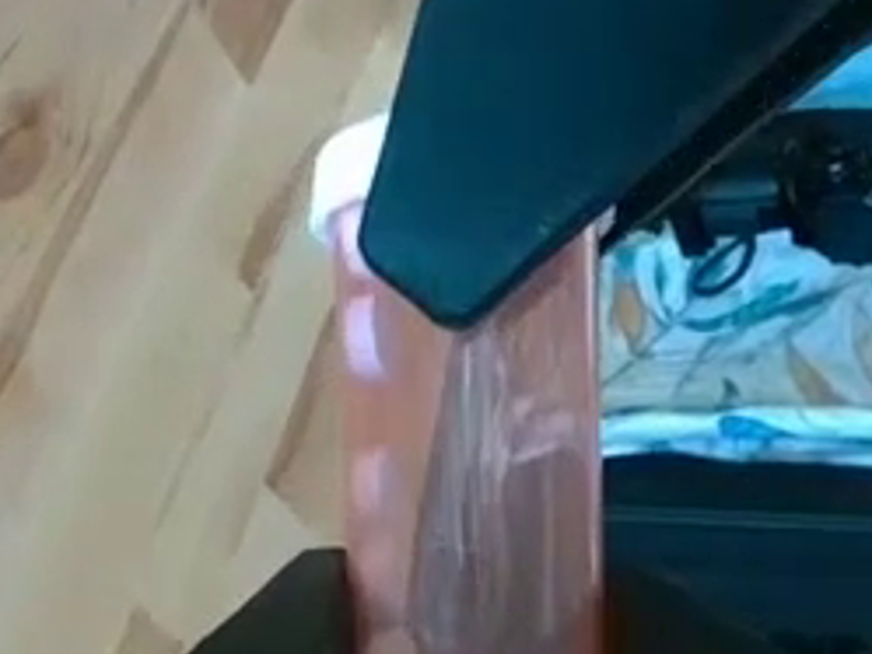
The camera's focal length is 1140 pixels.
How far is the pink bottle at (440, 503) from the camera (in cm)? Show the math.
True size ≈ 2.2 cm
Endpoints: (349, 506), (598, 499)
Apparent size = √((598 − 349)² + (506 − 499)²) = 249 px
Distance from the camera = focal length × true size / apparent size = 1140 × 2.2 / 249 = 10.1 cm
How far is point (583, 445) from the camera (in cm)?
9.9
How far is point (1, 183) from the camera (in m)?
0.330
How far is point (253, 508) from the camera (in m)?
0.432
